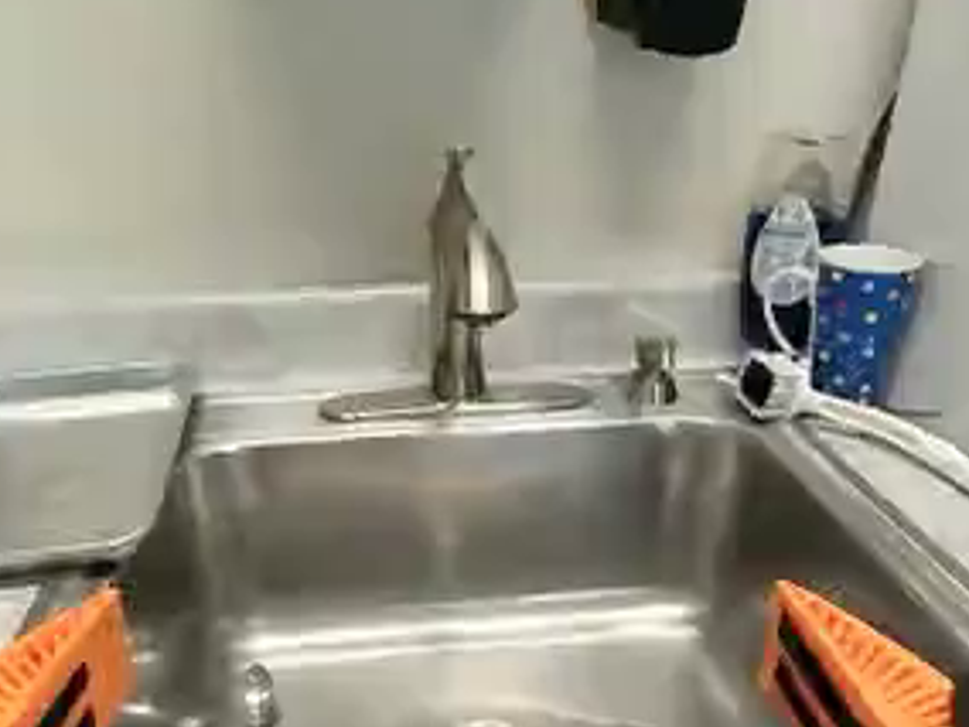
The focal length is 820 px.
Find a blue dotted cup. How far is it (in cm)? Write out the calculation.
Location: (861, 332)
Endpoints: (815, 317), (909, 329)
Span in pixels = √((909 - 815)² + (329 - 317)²) = 95 px
True span ≈ 8.0 cm
Depth = focal length × true span / span in pixels = 820 × 8.0 / 95 = 69.1 cm
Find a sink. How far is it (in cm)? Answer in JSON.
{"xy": [615, 544], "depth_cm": 80.3}
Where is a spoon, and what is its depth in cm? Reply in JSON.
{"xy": [257, 725], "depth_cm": 69.7}
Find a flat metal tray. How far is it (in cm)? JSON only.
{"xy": [5, 479], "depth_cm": 68.7}
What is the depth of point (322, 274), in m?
0.830
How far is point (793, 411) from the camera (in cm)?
74.4
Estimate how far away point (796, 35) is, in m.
0.774
